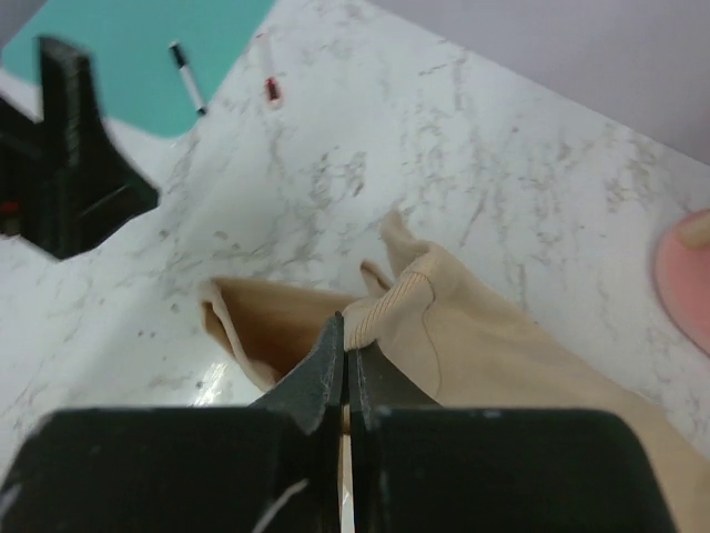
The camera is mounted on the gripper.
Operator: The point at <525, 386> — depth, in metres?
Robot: Roughly 0.394 metres from the viewpoint.
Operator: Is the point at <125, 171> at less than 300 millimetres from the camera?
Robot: Yes
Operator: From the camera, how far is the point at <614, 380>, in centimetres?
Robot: Roughly 46.6 centimetres from the viewpoint.
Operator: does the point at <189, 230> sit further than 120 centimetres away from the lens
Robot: No
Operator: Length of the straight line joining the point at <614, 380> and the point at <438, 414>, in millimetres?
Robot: Straight line: 525 millimetres.
